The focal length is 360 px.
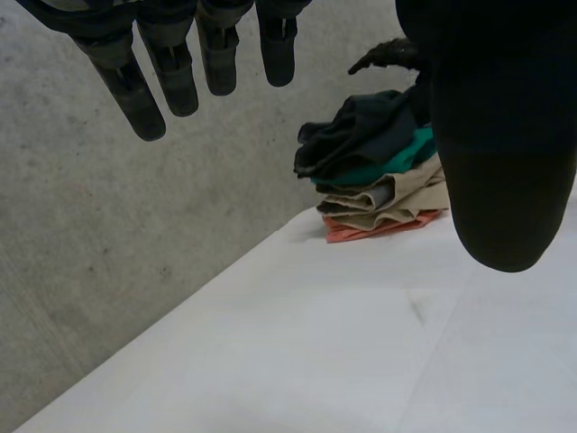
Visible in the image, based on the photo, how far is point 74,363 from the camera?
1.936ft

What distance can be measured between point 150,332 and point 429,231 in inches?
20.63

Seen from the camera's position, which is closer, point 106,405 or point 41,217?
point 106,405

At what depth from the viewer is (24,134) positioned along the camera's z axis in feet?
1.887

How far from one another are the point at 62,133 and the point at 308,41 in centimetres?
78.1

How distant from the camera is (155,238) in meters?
0.709

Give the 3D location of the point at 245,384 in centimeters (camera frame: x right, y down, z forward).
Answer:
(-4.8, 18.2, 38.7)

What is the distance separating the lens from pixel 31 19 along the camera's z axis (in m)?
0.600

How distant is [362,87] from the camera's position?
1.283 metres

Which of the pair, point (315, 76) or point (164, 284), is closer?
point (164, 284)

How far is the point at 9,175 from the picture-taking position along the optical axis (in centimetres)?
55.6

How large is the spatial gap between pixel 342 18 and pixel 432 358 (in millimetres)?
1245

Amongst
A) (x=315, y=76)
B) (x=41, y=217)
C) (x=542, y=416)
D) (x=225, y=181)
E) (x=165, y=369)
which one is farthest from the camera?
(x=315, y=76)

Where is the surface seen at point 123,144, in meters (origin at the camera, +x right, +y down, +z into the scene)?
(-0.321, -0.145, 0.684)

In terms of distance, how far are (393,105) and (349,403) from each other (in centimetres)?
42.5

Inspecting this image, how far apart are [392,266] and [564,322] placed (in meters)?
0.217

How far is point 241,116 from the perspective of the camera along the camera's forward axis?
0.889 meters

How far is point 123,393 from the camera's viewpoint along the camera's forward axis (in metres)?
0.485

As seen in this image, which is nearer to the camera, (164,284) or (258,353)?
(258,353)

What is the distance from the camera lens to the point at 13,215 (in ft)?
1.819

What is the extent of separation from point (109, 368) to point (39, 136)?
405mm

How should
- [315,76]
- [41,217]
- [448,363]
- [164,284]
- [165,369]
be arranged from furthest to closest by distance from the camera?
[315,76], [164,284], [41,217], [165,369], [448,363]

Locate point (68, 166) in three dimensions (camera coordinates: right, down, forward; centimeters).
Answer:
(-38.6, -9.3, 61.4)
